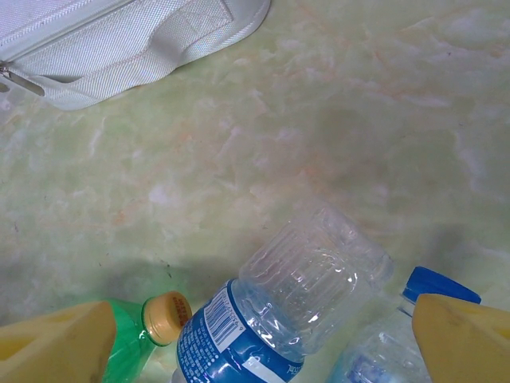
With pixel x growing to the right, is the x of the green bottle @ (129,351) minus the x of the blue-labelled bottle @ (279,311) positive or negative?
negative
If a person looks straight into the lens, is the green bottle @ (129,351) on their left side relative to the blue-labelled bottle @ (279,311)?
no
